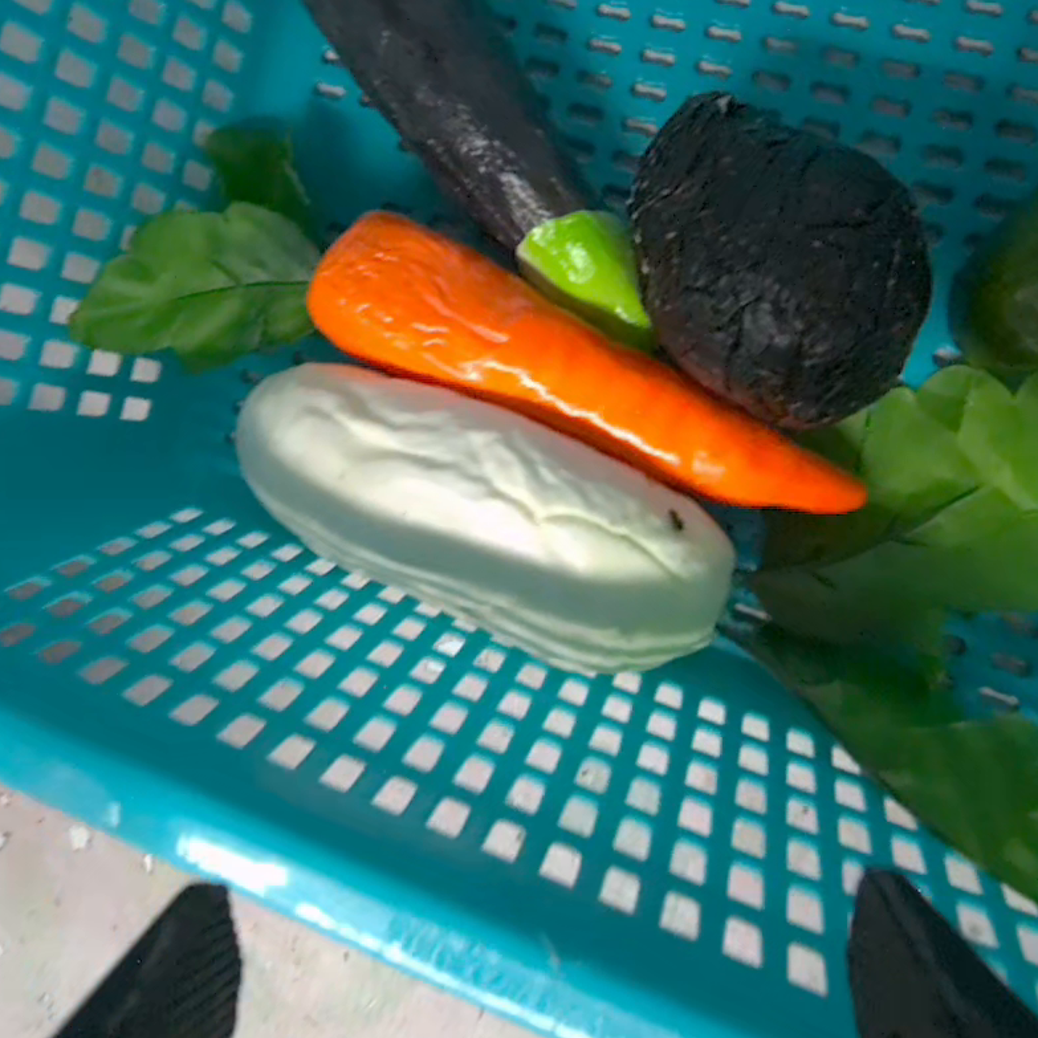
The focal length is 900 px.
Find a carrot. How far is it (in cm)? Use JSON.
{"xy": [415, 306], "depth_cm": 21.8}
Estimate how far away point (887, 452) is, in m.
0.224
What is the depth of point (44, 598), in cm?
19.3
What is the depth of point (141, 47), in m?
0.227
